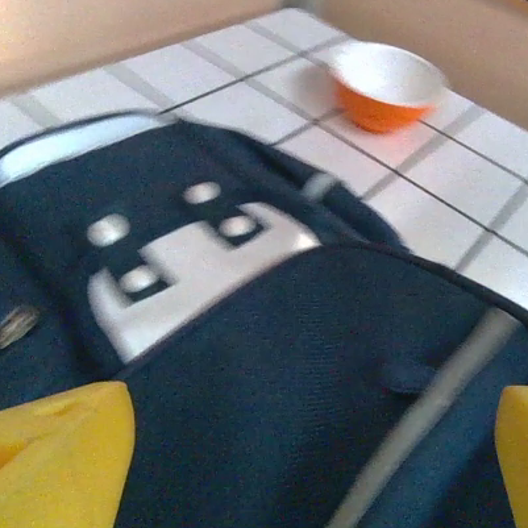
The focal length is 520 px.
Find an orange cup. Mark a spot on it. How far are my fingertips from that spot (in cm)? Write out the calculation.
Where the fingertips would meet: pixel (313, 411), depth ≈ 9.4 cm
Orange cup: pixel (389, 87), depth ≈ 55.7 cm
Forward = object depth − fingertip depth = 55.7 − 9.4 = 46.3 cm
Right of the fingertips ≈ 8.8 cm
Down from the fingertips ≈ -17.7 cm
Distance = √(forward² + right² + down²) = √(46.3² + 8.8² + (-17.7)²) = 50.3 cm
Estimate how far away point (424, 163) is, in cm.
51.0
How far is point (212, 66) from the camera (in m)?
0.570
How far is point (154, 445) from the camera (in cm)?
19.7
